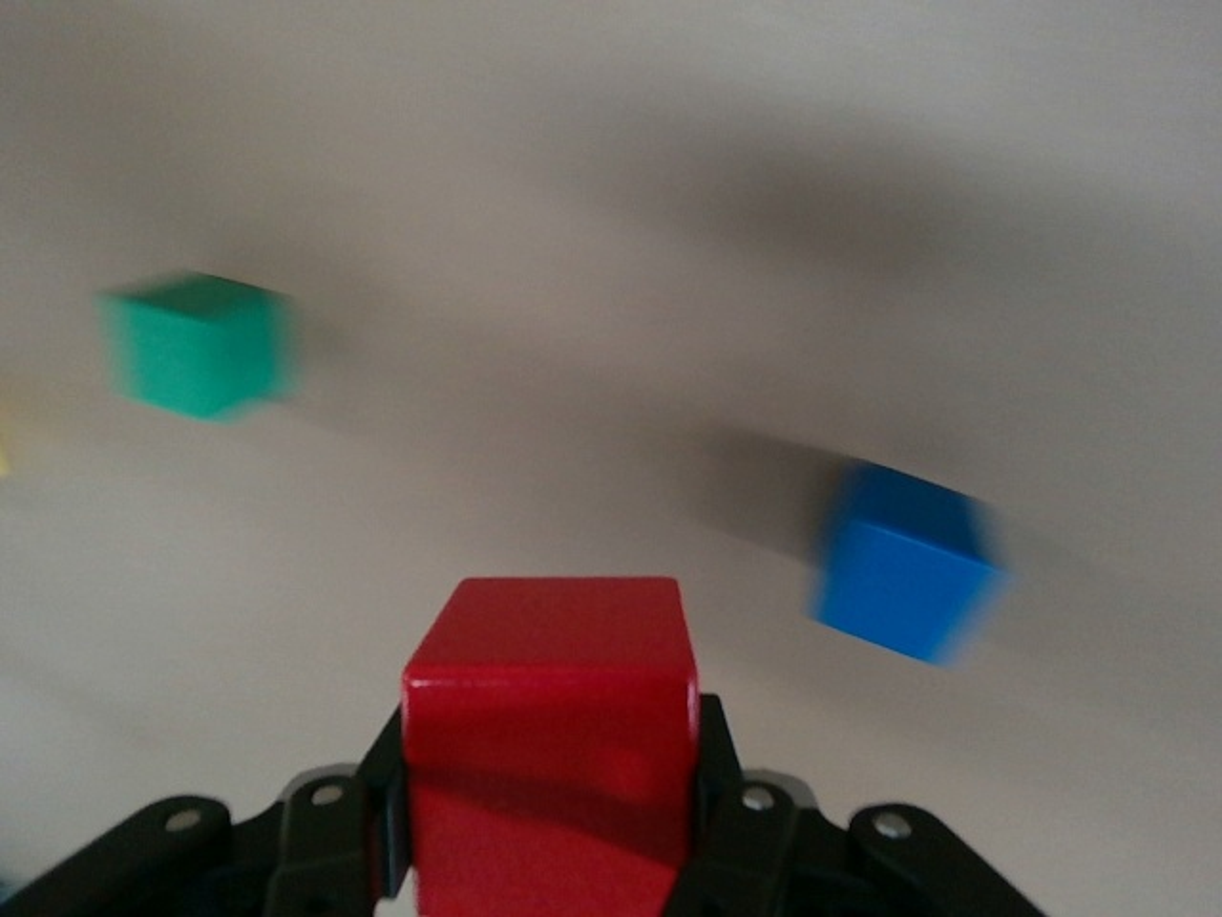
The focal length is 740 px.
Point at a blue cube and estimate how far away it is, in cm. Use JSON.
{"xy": [902, 558], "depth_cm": 25.7}
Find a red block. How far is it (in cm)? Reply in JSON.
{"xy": [548, 734], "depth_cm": 12.5}
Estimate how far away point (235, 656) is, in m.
0.47
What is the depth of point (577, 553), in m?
0.36
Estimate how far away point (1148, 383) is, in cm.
25.7
